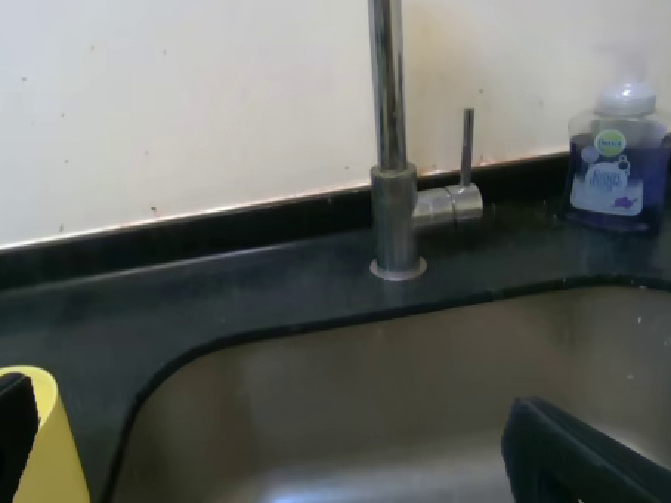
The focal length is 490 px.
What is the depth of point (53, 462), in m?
0.22
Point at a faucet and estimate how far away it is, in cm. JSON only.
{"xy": [441, 207], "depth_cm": 41.6}
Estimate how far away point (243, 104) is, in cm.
46.1
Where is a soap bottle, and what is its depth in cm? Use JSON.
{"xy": [624, 133], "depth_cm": 43.5}
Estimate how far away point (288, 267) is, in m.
0.48
